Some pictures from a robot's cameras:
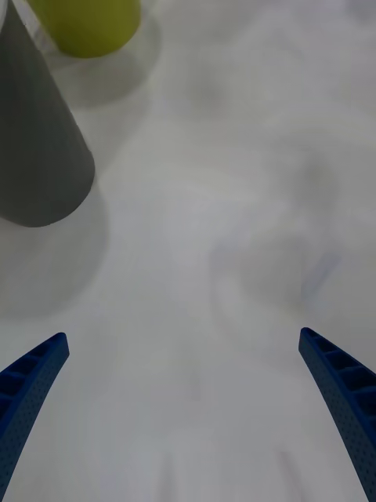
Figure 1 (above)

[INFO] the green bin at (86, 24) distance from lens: 0.434 metres
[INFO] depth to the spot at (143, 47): 0.481 metres
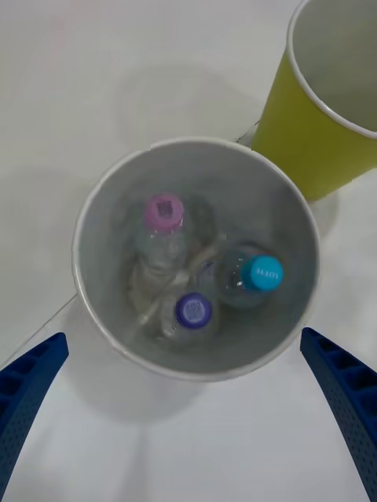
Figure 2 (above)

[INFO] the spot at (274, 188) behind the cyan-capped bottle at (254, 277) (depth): 0.055 metres
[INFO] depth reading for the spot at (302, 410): 0.439 metres
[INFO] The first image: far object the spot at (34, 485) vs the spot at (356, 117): The spot at (356, 117)
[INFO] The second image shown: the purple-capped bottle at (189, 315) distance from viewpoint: 0.263 metres
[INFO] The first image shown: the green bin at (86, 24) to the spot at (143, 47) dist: 0.088 metres
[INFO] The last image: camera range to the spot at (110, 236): 0.339 metres
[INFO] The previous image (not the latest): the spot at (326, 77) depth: 0.436 metres
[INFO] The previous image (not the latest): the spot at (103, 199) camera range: 0.417 metres
